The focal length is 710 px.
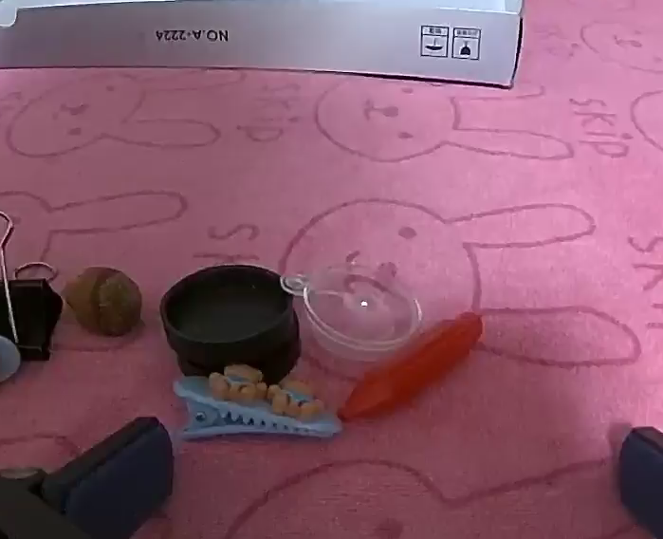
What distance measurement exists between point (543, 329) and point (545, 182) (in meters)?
0.078

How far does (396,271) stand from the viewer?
210mm

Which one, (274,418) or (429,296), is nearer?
(274,418)

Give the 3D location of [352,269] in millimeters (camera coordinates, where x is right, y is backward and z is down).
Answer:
(6, -212, 0)

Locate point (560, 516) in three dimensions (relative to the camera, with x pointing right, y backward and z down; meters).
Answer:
(0.049, -0.143, 0.055)

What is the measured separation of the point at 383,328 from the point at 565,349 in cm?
5.0

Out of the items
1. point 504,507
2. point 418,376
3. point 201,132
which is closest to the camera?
point 504,507

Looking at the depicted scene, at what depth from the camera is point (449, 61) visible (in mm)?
302

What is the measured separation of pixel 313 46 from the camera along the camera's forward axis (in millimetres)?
311

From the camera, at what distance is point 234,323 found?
0.581ft

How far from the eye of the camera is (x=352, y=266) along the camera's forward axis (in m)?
0.213

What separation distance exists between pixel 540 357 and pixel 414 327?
0.114 feet

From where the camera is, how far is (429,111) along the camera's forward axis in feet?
0.953

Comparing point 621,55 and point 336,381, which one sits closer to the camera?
point 336,381

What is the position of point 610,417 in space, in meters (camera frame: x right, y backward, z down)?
(0.069, -0.163, 0.037)

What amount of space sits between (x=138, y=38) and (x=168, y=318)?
201 millimetres

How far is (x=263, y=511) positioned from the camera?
0.149 metres

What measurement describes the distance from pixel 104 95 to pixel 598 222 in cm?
22.3

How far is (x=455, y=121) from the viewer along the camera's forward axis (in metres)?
0.282

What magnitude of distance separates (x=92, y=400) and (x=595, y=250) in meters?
0.157

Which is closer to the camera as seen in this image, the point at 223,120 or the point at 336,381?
the point at 336,381

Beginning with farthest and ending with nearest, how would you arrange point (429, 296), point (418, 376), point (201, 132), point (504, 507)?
point (201, 132) > point (429, 296) > point (418, 376) > point (504, 507)

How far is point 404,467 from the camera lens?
0.512 ft
